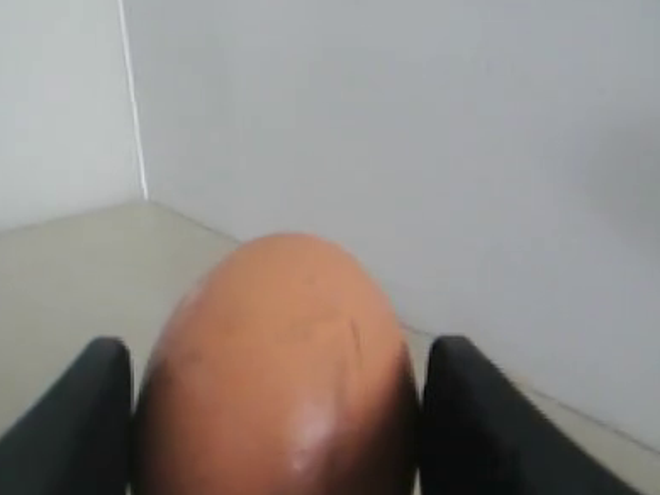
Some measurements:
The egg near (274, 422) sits 104 millimetres from the camera.
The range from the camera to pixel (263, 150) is 669 millimetres.
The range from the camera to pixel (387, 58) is 513 millimetres.
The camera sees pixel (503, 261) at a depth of 488 millimetres.
